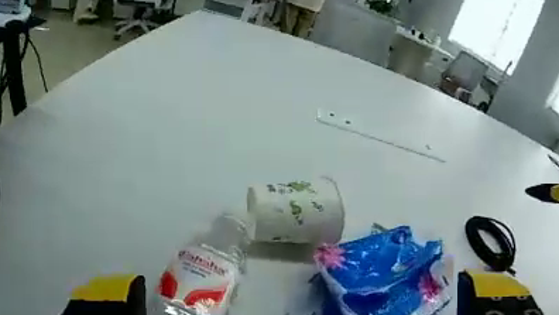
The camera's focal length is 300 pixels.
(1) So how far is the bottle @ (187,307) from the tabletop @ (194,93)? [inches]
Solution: about 15.3 inches
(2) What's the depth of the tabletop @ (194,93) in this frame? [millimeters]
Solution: about 475 millimeters
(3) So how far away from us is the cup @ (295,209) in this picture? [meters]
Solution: about 0.261 meters
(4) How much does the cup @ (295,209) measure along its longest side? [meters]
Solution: about 0.087 meters
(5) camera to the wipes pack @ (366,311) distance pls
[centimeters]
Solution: about 21.7 centimeters
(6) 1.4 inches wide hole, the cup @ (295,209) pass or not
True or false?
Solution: false
